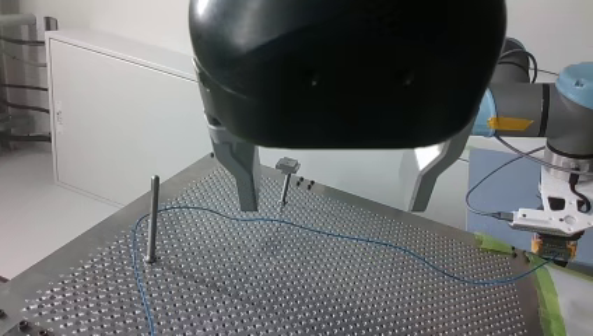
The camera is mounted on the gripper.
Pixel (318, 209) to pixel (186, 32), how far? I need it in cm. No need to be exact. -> 120 cm
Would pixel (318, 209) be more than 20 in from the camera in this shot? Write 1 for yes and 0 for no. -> 1
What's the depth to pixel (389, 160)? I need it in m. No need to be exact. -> 1.49 m
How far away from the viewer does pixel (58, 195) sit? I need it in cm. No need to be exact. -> 196 cm
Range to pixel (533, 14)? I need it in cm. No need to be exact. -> 143 cm
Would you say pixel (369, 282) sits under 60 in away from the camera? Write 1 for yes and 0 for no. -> 1
